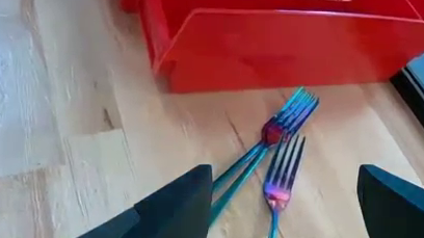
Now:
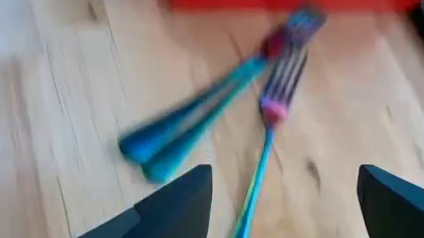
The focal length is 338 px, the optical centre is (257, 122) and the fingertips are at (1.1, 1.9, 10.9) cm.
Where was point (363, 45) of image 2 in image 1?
[353, 116]
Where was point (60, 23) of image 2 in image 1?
[80, 133]
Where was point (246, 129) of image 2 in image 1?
[253, 217]
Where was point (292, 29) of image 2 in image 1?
[288, 113]
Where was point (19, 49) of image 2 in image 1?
[43, 161]
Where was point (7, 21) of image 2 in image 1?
[34, 136]
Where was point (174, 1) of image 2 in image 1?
[173, 87]
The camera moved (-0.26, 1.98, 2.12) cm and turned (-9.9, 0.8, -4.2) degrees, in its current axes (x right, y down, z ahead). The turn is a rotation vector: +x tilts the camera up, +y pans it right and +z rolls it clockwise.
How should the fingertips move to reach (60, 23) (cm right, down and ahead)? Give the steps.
In image 1: (80, 133)
Lens distortion: small
Corrected for the turn = (80, 133) rotated by (9.9, -0.8, 4.2) degrees = (73, 61)
Shift in y = 61 - 23 = 38 px
Pixels from centre = 61 - 122 = -61 px
Depth = (focal length * move down - pixels from centre * move ahead) / shift = (338 * 1.98 - (-61) * 2.12) / 38 = (669.24 - (-129.32)) / 38 = 798.56 / 38 = 21.0 cm
Right of the camera ~ -12.4 cm
Down from the camera ~ -6.2 cm
From the fingertips = (right, down, depth) - fingertips = (-12.4, -6.2, 21.0) - (1.1, 1.9, 10.9) = (-13.5, -8.1, 10.1) cm
Would the fingertips close on that exact spot? no
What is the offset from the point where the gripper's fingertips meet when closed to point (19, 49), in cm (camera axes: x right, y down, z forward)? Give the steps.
In image 1: (43, 161)
Lens distortion: small
Corrected for the turn = (43, 161) rotated by (9.9, -0.8, 4.2) degrees = (36, 86)
Shift in y = 86 - 49 = 37 px
Pixels from centre = 86 - 122 = -36 px
Depth = (focal length * move down - pixels from centre * move ahead) / shift = (338 * 1.98 - (-36) * 2.12) / 37 = (669.24 - (-76.32)) / 37 = 745.56 / 37 = 20.2 cm
Right of the camera ~ -14.5 cm
Down from the camera ~ -4.4 cm
From the fingertips = (right, down, depth) - fingertips = (-14.5, -4.4, 20.2) - (1.1, 1.9, 10.9) = (-15.6, -6.3, 9.3) cm
Would the fingertips close on that exact spot? no
